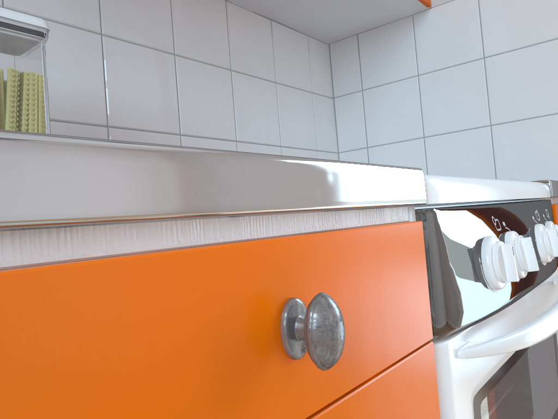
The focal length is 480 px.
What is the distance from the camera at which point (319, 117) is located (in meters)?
1.56

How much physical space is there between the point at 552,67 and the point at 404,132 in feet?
1.36

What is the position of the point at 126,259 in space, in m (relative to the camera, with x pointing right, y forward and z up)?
(-0.06, 0.19, -0.02)

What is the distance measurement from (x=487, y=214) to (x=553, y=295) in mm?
394

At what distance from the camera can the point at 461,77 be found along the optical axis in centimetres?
136

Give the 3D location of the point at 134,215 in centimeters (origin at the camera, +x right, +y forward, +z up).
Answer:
(-5, 20, 0)

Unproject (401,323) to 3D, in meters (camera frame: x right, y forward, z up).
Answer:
(0.11, 0.38, -0.09)

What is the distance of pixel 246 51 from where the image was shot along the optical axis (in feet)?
4.29

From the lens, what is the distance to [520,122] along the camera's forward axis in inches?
49.9

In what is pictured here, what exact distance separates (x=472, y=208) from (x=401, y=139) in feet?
3.24

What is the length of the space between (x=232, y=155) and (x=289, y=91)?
1.24 meters

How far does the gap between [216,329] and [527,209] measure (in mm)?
657

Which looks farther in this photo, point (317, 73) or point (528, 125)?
point (317, 73)

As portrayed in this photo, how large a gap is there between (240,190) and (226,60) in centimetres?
106

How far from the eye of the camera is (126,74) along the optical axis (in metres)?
1.00

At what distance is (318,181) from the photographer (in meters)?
0.30

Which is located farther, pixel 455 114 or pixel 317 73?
pixel 317 73

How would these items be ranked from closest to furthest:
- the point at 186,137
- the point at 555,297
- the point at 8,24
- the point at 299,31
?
the point at 8,24 < the point at 555,297 < the point at 186,137 < the point at 299,31

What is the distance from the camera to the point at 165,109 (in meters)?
1.08

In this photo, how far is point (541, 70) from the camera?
1.24m

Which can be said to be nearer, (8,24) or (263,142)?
(8,24)

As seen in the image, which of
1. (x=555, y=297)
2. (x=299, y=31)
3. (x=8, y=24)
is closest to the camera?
(x=8, y=24)

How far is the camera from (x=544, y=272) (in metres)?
0.72
